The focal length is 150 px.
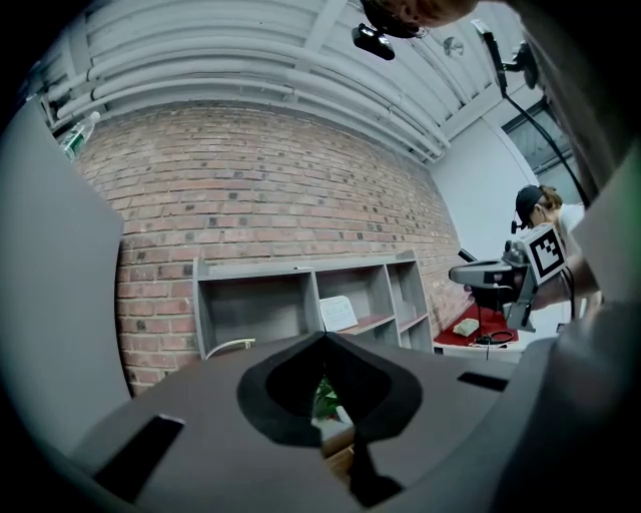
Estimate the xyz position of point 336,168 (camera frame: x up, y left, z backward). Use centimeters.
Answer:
(53.5, -9.7, -84.0)

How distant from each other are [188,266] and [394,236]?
102.7 cm

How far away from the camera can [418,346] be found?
646mm

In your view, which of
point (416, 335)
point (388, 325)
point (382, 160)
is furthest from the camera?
point (382, 160)

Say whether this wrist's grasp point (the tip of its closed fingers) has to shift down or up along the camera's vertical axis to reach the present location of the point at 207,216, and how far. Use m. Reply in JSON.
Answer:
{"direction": "up", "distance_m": 0.204}

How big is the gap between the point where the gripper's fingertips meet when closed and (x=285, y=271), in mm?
315

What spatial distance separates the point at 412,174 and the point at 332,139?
0.98m

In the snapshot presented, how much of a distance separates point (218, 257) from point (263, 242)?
0.17 metres

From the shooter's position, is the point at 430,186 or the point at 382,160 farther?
the point at 430,186

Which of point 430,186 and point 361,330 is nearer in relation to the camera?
point 361,330

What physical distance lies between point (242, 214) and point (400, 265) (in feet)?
2.58

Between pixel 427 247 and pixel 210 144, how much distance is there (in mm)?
1545

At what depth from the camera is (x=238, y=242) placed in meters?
0.51

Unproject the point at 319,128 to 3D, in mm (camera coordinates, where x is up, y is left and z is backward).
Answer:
(958, 0, -929)

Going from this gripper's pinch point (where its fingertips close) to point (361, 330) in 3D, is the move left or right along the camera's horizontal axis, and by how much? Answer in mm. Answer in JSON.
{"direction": "right", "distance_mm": 125}

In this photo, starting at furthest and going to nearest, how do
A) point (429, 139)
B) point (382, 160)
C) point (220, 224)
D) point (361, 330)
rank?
point (429, 139), point (382, 160), point (220, 224), point (361, 330)

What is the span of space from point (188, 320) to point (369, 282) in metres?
0.70

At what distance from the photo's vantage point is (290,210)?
63.5 centimetres

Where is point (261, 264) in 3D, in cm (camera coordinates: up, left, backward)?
(-2.8, 21.1, -52.6)

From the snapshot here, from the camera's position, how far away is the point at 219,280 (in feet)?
1.11

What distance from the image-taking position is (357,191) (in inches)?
33.49

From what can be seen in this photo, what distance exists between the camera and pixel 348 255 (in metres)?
0.69

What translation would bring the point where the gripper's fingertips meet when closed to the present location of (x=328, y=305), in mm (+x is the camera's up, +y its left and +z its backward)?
(-119, -20, -407)

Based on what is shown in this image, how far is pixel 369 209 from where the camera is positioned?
846mm

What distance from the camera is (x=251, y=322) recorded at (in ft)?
1.46

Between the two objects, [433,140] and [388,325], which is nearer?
[388,325]

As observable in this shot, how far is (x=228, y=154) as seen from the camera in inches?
22.97
